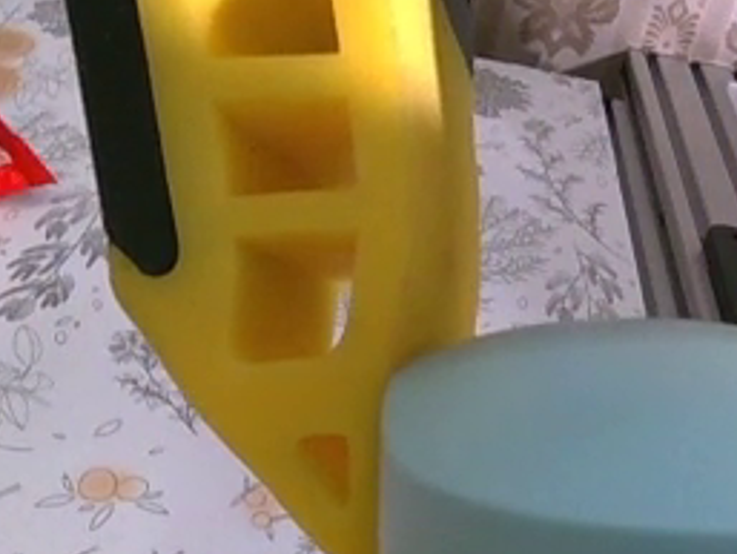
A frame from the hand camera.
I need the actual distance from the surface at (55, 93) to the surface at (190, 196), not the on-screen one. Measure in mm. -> ~472 millimeters
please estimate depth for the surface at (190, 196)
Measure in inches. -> ~3.6 inches
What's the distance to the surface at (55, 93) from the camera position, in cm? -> ~53.9 centimeters
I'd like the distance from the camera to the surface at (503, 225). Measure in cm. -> ~50.7 centimeters
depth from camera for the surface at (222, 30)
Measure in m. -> ~0.091 meters
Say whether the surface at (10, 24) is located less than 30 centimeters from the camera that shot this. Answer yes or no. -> no
